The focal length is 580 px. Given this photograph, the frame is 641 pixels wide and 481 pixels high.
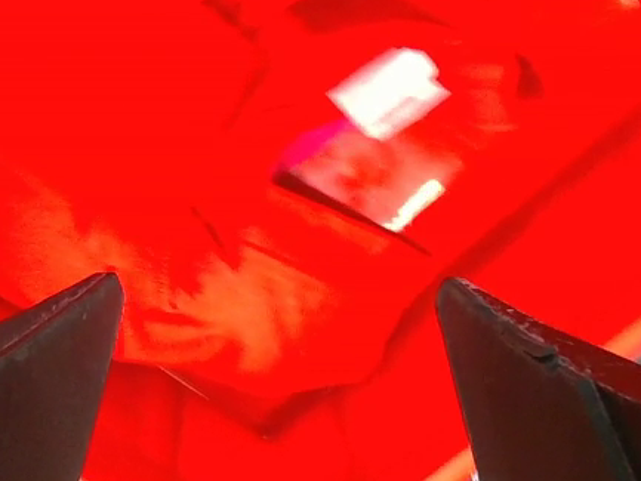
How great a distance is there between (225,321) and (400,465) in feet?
0.30

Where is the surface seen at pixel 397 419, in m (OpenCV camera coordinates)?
(0.033, 0.077, 0.253)

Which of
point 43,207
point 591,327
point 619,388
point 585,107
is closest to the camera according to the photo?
point 619,388

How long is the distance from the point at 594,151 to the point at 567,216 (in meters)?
0.03

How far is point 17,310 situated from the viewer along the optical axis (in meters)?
0.21

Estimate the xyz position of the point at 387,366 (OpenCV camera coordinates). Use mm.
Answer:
(31, 59, 274)

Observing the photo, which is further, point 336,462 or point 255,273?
point 336,462

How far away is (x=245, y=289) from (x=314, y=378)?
0.06m

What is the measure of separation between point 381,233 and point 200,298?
85 millimetres

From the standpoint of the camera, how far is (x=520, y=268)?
10.09 inches

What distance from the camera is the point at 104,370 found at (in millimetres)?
136

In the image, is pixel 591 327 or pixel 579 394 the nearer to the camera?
pixel 579 394

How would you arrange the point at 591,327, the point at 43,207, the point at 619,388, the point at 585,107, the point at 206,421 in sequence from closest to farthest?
the point at 619,388
the point at 43,207
the point at 591,327
the point at 585,107
the point at 206,421

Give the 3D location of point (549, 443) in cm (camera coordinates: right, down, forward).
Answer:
(3.5, 3.1, 9.2)

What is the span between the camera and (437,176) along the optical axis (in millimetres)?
250

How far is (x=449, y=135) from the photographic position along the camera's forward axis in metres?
0.24

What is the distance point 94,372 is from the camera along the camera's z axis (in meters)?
0.13

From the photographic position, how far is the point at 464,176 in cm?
25.2

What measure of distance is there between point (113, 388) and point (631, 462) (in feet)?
0.67

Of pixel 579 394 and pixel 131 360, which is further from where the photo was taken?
pixel 131 360

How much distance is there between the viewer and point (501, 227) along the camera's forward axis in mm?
267

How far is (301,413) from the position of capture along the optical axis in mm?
292
